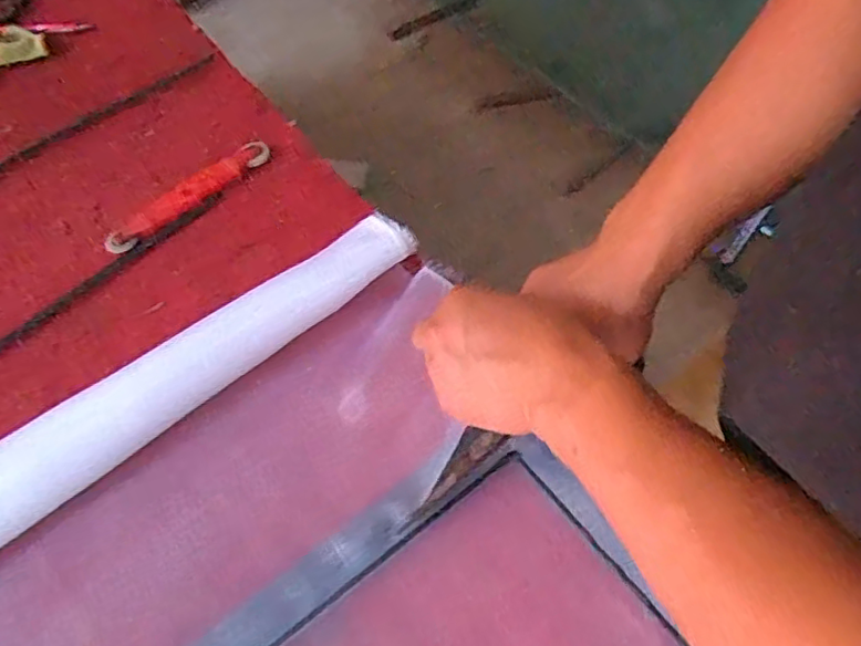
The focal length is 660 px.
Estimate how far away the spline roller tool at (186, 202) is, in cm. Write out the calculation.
Edge pixels: (104, 248), (266, 145)
Physical size across the view ≈ 20.0 cm
Size in the image = sqrt((266 - 104)^2 + (248 - 145)^2) = 192 px
Distance from the camera = focal length * physical size / size in the image = 660 * 20.0 / 192 = 68.8 cm
